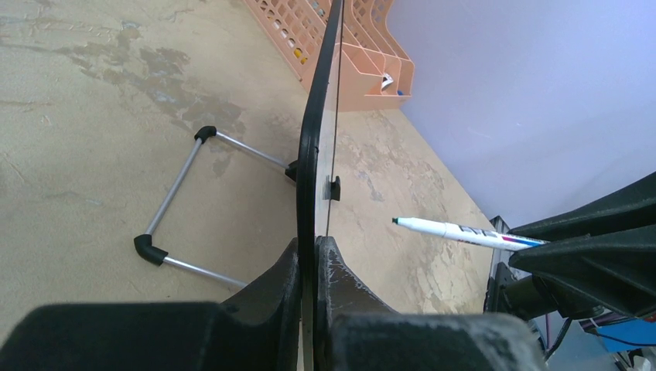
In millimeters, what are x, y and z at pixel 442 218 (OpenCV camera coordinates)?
(201, 55, 610)

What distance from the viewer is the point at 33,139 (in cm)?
22.8

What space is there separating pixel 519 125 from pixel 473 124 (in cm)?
9.5

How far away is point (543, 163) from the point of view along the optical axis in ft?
2.364

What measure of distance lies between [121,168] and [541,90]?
2.470ft

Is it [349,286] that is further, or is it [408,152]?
[408,152]

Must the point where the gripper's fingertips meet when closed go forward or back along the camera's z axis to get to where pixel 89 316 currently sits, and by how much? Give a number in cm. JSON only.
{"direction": "back", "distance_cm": 11.5}

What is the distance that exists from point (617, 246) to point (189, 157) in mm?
320

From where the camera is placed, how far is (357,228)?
420mm

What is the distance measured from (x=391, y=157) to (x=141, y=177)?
1.416 feet

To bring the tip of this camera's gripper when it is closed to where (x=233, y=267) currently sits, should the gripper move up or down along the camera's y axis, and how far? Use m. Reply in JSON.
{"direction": "down", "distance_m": 0.041}

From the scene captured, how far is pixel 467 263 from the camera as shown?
0.572 meters

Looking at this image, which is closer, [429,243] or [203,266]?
[203,266]

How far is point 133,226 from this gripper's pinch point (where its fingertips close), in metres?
0.165

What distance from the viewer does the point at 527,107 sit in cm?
69.9

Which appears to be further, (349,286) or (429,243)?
(429,243)

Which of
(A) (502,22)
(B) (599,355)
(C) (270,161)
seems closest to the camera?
(C) (270,161)

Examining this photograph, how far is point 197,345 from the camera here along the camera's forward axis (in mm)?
31

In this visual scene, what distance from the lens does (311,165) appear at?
9.8 centimetres

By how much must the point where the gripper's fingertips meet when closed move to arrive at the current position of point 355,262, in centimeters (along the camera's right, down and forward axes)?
(3.4, 6.0, 23.3)

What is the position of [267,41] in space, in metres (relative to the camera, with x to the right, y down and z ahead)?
(-0.107, -0.239, 0.537)

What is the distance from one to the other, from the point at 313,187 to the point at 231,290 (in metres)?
0.198

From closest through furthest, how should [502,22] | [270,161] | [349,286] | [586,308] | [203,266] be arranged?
1. [349,286]
2. [203,266]
3. [270,161]
4. [586,308]
5. [502,22]

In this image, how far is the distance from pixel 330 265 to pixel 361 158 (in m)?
0.431

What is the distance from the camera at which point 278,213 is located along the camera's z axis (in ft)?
1.126

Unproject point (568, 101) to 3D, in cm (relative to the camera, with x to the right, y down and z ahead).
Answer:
(47.5, -17.5, 66.1)

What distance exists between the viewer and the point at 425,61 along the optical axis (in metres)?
0.769
